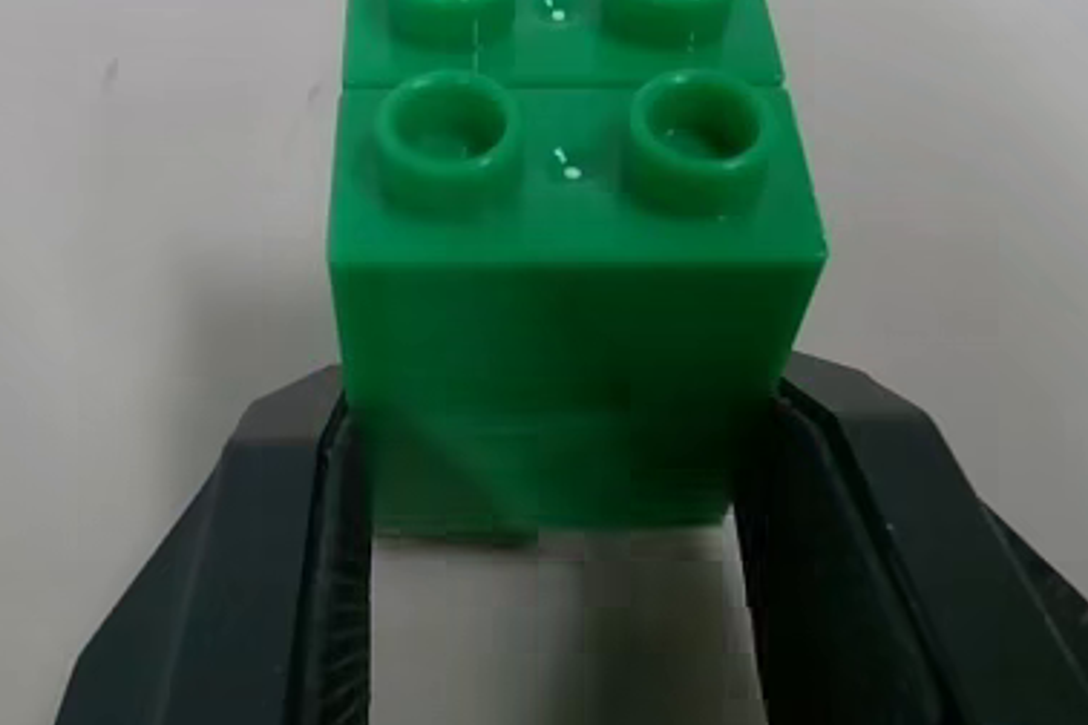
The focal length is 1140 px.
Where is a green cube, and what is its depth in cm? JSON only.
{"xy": [562, 245], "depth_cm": 7.7}
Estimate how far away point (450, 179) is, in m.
0.08
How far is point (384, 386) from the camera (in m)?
0.09
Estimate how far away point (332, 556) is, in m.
0.07
